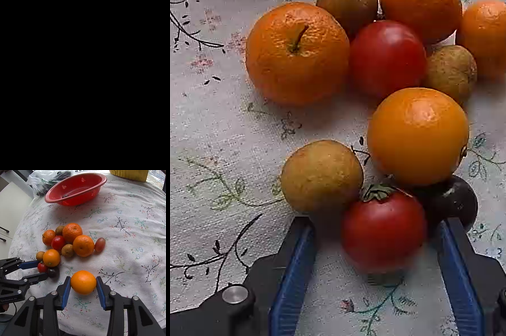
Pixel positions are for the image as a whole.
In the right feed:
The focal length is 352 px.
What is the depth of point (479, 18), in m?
0.145
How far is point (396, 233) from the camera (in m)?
0.111
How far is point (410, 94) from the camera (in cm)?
12.3
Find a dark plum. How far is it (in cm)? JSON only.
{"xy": [455, 201], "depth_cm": 12.7}
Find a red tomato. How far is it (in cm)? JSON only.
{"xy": [382, 229], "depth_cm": 11.0}
